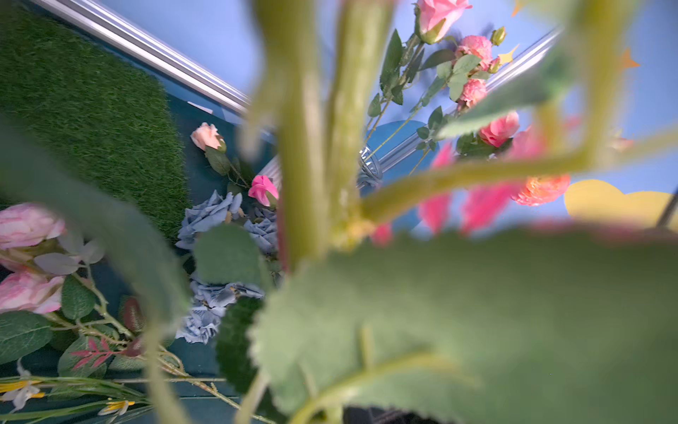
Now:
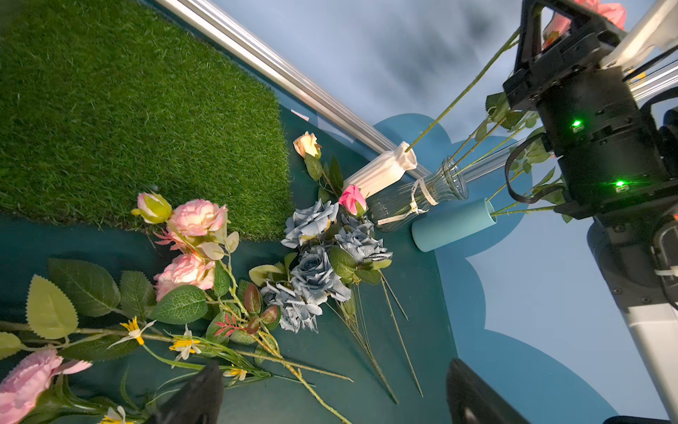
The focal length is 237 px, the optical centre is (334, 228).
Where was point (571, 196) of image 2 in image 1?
moved
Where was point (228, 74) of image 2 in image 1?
[86, 56]
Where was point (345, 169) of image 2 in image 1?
[258, 161]
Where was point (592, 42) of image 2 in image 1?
moved
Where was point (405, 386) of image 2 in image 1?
hidden
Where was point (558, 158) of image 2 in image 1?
moved
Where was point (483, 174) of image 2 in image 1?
[402, 158]
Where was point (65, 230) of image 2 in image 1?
out of view
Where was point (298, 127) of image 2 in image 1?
[197, 119]
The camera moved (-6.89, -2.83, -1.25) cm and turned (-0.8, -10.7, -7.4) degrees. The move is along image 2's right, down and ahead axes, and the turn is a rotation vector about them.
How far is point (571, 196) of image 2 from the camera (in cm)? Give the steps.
In image 1: it moved, so can't triangulate
Depth by eye ~ 22.1 cm
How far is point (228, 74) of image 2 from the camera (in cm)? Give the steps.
In image 1: (86, 56)
Lens distortion: small, but non-square pixels can throw off triangulation
Depth by eye ~ 39.6 cm
